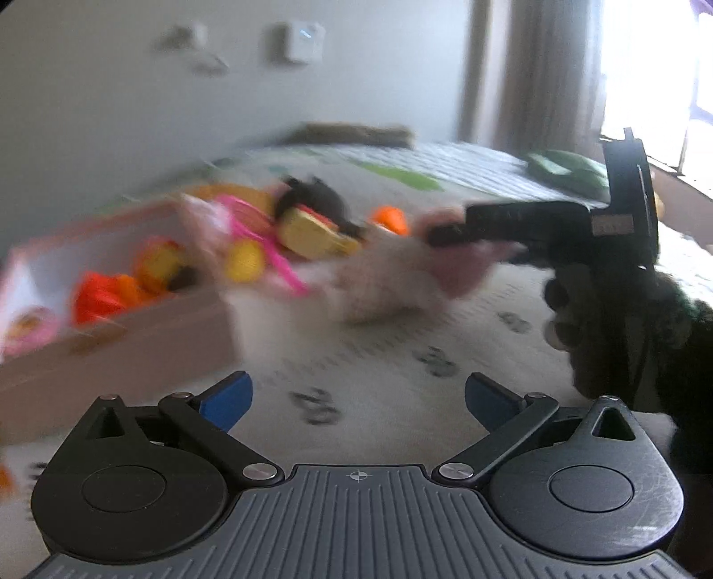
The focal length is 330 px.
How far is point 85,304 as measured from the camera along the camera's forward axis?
0.600ft

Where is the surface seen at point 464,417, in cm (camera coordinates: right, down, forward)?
(6.7, 8.0, 19.3)

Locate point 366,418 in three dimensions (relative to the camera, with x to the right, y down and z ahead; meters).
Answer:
(0.005, 0.075, 0.189)

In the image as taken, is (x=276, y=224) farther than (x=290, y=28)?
No

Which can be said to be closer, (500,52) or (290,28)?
(290,28)

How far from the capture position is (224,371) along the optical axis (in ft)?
0.673

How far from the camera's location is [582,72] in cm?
147.9

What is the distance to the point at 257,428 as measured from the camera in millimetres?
174

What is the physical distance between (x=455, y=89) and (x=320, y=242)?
1.687m

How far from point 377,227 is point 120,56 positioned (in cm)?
98.2

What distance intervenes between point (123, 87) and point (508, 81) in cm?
212.7

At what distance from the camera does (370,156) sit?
0.913 meters

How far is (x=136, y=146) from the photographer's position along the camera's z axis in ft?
2.562

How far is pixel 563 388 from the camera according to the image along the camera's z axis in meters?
0.213

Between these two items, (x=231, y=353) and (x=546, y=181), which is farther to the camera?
(x=546, y=181)

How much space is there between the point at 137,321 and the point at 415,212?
38.6 centimetres

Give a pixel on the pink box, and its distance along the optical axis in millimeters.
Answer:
[134, 329], 148 millimeters

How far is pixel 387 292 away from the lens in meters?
0.263
